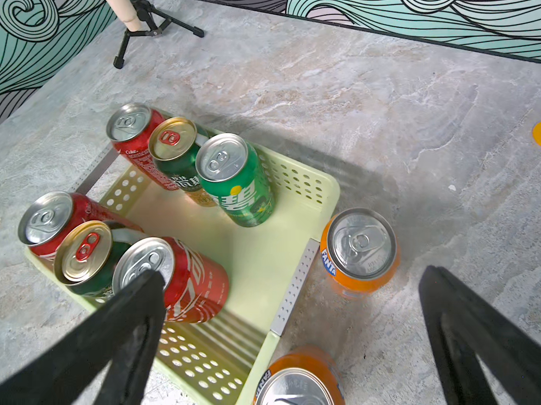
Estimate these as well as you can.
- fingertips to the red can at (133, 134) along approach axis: 22.7 cm
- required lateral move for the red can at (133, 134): left
